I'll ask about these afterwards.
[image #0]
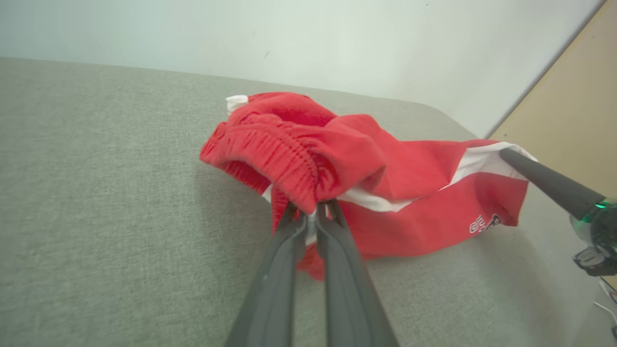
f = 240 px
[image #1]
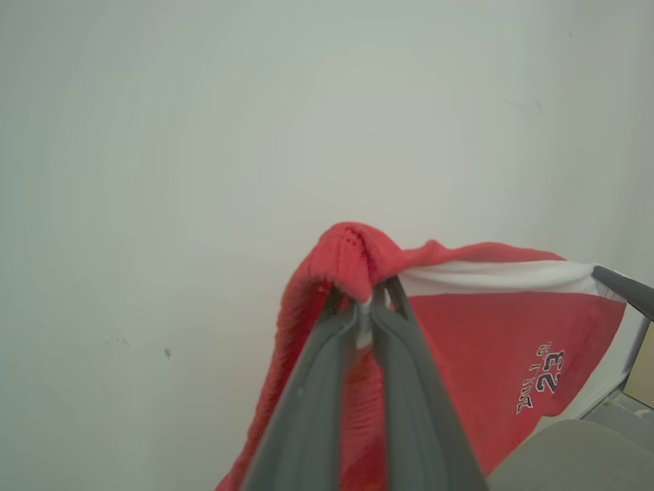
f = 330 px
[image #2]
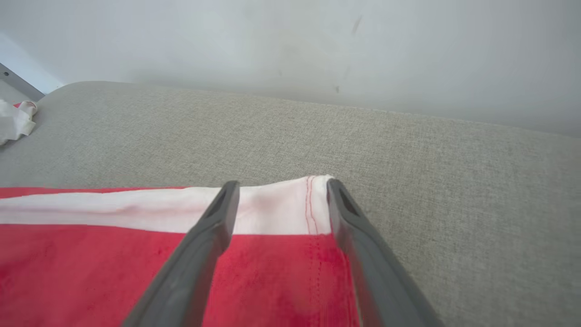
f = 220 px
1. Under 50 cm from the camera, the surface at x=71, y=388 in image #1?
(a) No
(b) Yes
b
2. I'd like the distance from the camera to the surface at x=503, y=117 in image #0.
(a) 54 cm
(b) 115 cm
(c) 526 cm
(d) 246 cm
b
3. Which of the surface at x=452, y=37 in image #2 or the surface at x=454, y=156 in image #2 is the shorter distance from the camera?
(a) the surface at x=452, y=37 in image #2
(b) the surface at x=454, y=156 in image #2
b
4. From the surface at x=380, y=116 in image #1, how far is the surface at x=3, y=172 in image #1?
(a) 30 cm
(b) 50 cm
a
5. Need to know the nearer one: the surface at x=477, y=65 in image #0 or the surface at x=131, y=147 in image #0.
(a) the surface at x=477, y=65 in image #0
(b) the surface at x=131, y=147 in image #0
b
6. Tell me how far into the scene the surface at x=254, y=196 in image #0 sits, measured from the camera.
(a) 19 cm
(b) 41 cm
a
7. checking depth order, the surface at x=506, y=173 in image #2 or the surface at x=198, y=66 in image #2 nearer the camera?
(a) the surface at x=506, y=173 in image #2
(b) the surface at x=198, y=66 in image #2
a
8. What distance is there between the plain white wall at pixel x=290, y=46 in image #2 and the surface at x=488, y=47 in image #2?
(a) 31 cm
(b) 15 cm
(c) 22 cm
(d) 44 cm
c
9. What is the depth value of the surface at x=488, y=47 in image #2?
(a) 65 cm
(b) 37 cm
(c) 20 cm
c
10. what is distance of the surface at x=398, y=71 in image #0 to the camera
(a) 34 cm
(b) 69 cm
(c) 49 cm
b
